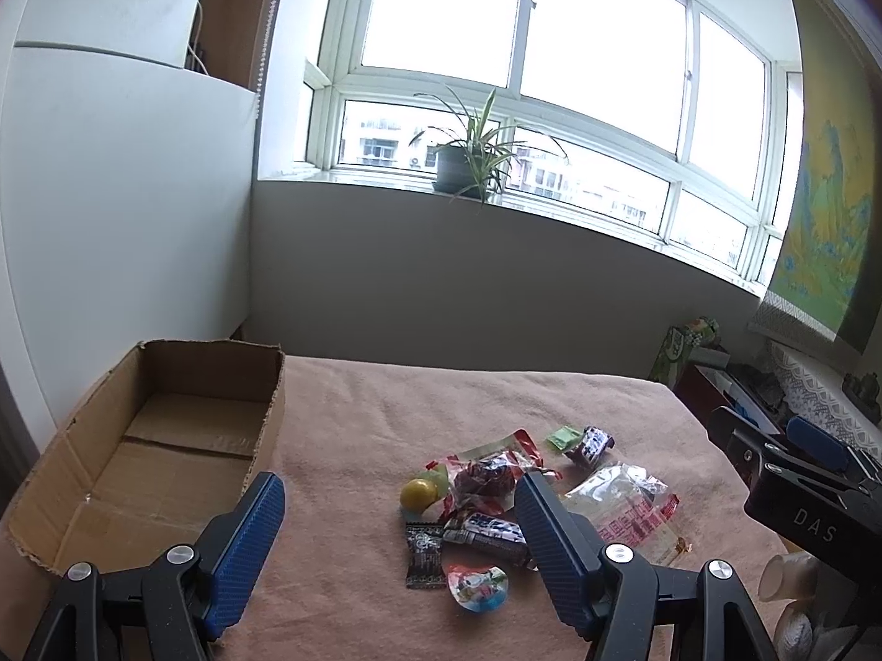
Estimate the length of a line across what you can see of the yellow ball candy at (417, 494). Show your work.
Physical span: about 2.9 cm
Endpoints: (403, 507), (432, 482)
Span in the image = sqrt((432 - 403)^2 + (507 - 482)^2) = 38 px
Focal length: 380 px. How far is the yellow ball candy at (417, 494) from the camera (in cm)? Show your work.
Distance from the camera = focal length * physical span / span in the image = 380 * 2.9 / 38 = 29.0 cm
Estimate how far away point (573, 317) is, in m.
0.85
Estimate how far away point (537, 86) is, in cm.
114.6
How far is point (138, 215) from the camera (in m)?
0.36
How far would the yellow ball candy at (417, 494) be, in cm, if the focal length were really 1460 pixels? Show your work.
Distance from the camera = focal length * physical span / span in the image = 1460 * 2.9 / 38 = 111.4 cm
